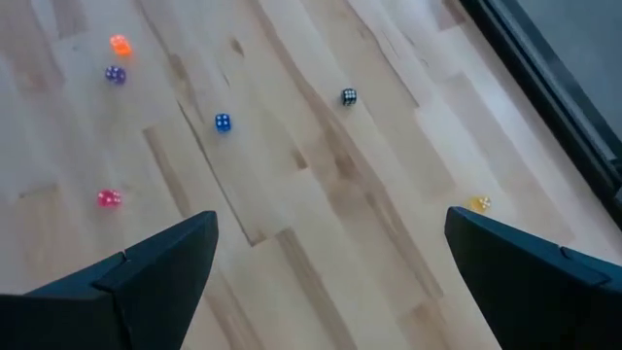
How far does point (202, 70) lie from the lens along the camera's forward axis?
33.6 centimetres

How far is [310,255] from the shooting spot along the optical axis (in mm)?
306

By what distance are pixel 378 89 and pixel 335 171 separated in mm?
107

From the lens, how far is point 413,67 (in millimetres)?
364

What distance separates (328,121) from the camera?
33.9 centimetres

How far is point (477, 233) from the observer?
90mm

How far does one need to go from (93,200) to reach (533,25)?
545 millimetres

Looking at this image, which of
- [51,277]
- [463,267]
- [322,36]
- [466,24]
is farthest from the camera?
[466,24]

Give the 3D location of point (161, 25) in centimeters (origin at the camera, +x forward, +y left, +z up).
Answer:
(34.3, 16.2, 16.1)

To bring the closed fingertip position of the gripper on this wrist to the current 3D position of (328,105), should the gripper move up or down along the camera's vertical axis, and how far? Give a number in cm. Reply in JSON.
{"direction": "up", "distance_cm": 9.1}

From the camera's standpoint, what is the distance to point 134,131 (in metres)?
0.314

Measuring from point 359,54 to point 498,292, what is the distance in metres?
0.324

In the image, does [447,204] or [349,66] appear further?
[349,66]

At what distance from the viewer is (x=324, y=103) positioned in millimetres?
343

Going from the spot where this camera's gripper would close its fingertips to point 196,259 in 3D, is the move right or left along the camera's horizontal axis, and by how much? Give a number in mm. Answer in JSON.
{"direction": "left", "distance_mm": 43}

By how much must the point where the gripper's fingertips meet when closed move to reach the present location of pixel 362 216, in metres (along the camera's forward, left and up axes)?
(0.211, -0.043, -0.026)

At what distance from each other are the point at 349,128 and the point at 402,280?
163 mm

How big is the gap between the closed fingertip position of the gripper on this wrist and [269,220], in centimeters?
20.8

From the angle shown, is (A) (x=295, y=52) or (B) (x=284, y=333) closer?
(B) (x=284, y=333)

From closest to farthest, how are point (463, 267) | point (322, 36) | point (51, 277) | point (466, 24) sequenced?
point (463, 267) < point (51, 277) < point (322, 36) < point (466, 24)

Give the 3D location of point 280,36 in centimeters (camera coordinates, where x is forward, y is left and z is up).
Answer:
(35.5, 3.3, 15.3)

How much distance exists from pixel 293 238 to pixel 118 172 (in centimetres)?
18.2

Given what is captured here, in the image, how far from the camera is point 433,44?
14.74 inches

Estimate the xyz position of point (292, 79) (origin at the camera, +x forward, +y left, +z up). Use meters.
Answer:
(0.345, 0.019, 0.102)

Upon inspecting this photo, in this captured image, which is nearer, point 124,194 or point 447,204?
point 124,194

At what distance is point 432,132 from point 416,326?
200 mm

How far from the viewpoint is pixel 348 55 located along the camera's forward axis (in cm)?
35.9
